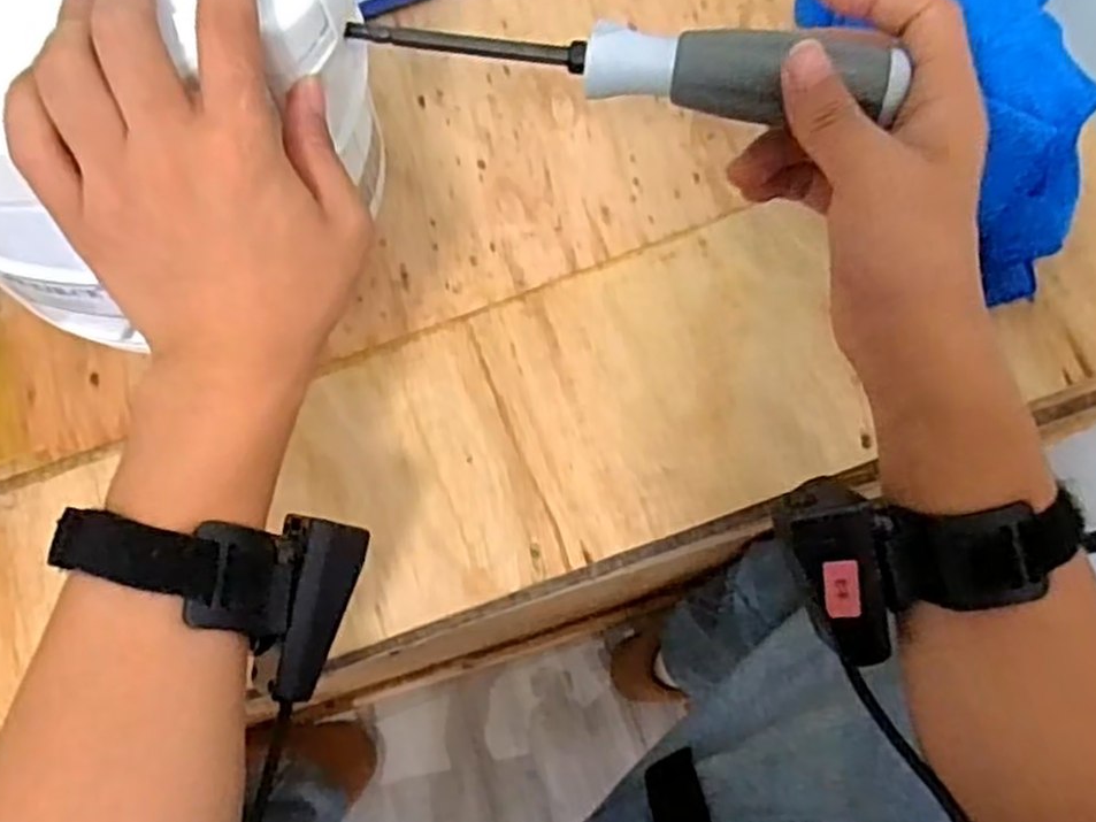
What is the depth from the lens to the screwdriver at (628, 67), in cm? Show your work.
Edge pixels: (352, 39), (901, 46)
Physical size across the line of sight ≈ 20.2 cm
Size in the image = sqrt((901 - 352)^2 + (46 - 39)^2) = 549 px
Focal length ≈ 890 px
Depth = focal length * physical size / size in the image = 890 * 20.2 / 549 = 32.7 cm
